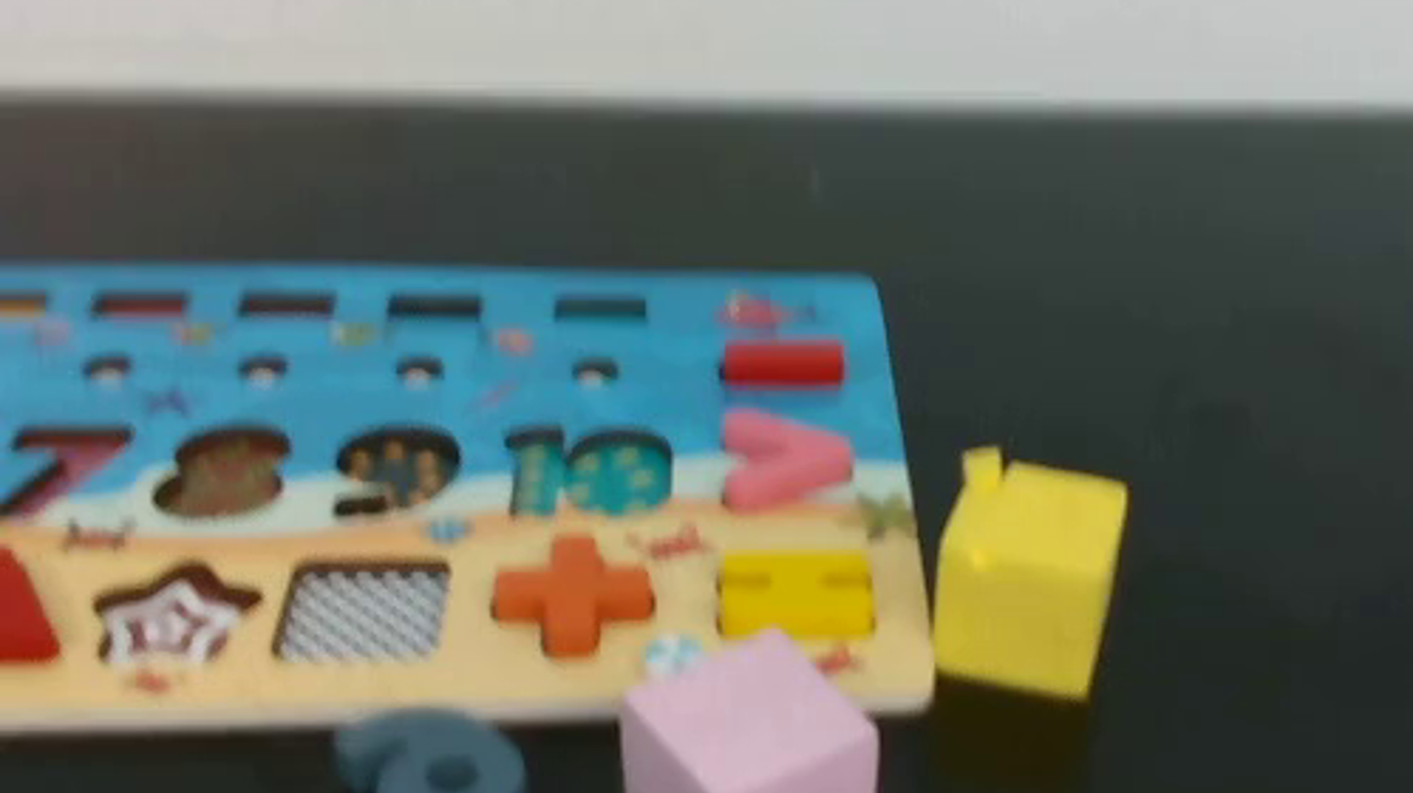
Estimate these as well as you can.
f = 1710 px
Prompt: Is the yellow cube near (1032,576) most distant from the left or right edge of the photo?
Response: left

Prompt: Suppose a straight sweep across the picture passes the pale pink cube near (751,766) and then the yellow cube near (1032,576). Does it end on the right or left side?
Response: right

Prompt: If a level laser beam moves downward across the image from its top, which of the pale pink cube near (751,766) or the yellow cube near (1032,576) does it cross first?
Response: the yellow cube

